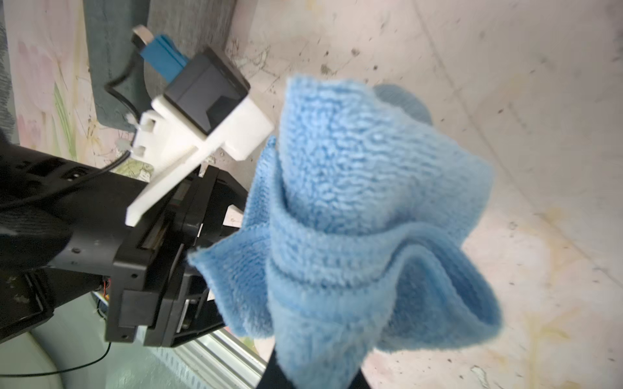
> Of the point at 127,263 and the point at 448,33, which one is farther from the camera?
point at 448,33
> Any idea how far the point at 497,106 is from the point at 533,127? (in metres) A rough figure will do.
0.02
> Find out if the point at 200,143 is farther than 0.045 m from the camera
Answer yes or no.
Yes
> Estimate how far from the lens the point at 503,364 is. (in metres) A rough figure will do.
0.16
> Tell me: the point at 287,375 or the point at 533,127, which is nearer the camera?
point at 287,375
> What depth would a depth sensor at the camera report for the point at 497,106? (in metres) A rough figure will do.
0.14
> Q: distance between the point at 200,143 and the point at 448,33? (in metres) A rough figure will do.
0.17
